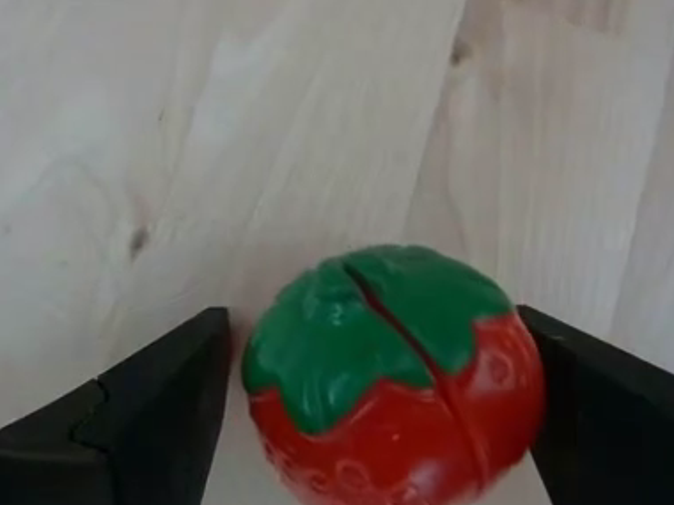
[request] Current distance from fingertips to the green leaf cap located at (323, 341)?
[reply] approx. 2.7 cm
